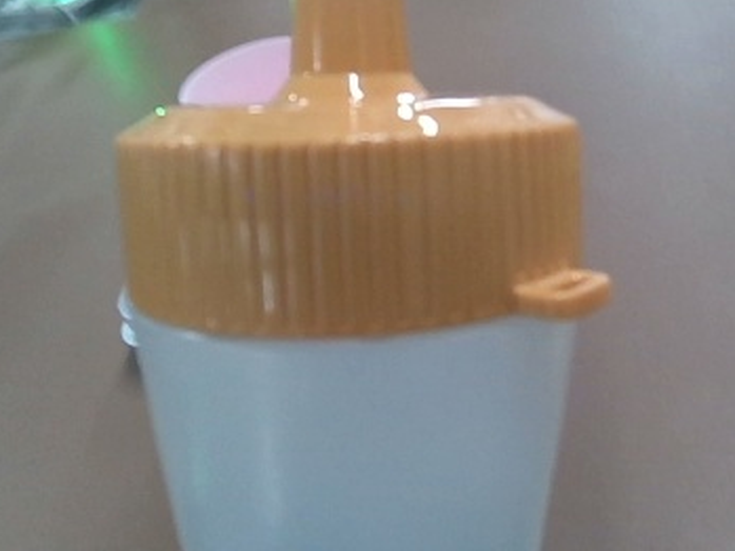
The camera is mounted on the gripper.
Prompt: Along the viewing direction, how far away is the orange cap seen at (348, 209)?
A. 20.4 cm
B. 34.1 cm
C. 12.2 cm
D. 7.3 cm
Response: D. 7.3 cm

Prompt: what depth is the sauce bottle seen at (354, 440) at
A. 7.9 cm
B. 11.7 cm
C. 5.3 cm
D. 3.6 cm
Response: A. 7.9 cm

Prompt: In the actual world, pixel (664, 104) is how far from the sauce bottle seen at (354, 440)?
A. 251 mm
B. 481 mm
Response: B. 481 mm

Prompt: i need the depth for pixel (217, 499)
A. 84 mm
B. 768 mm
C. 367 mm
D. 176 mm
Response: A. 84 mm

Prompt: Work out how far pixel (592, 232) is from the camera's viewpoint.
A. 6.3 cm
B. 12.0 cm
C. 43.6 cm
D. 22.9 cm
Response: C. 43.6 cm

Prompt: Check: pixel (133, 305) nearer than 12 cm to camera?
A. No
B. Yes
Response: B. Yes

